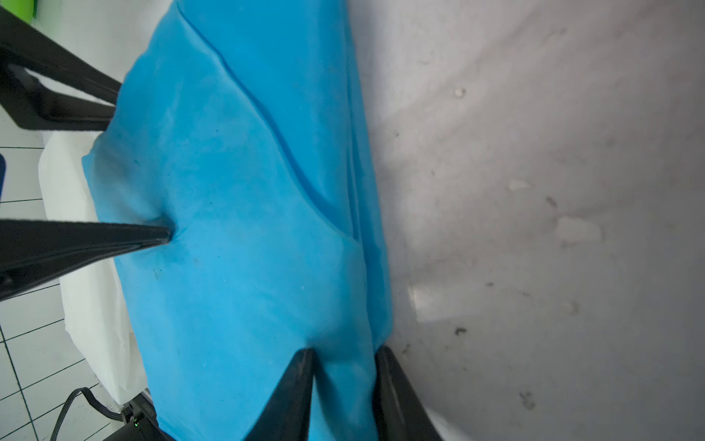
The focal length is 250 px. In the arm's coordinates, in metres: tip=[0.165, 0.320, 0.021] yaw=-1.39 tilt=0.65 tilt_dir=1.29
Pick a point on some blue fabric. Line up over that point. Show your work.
Blue fabric: at (231, 152)
Where the gripper would land: (346, 361)
Offset right in the image ≈ -0.045 m
Offset up in the image ≈ 0.073 m
Image right, in the arm's axes = (cos(yaw), sin(yaw)) = (cos(-1.39), sin(-1.39)) = (0.180, -0.984)
Image up, in the arm's axes = (-sin(yaw), cos(yaw)) = (0.984, 0.180)
Move = offset right × image right + offset up × image up = -0.045 × (0.180, -0.984) + 0.073 × (0.984, 0.180) = (0.064, 0.057) m
New position = tip + move = (0.165, 0.320) + (0.064, 0.057) = (0.229, 0.377) m
Length of the move = √(0.064² + 0.057²) = 0.086 m
Lined up to begin with (within 0.02 m)? 0.086 ≥ 0.02, so no
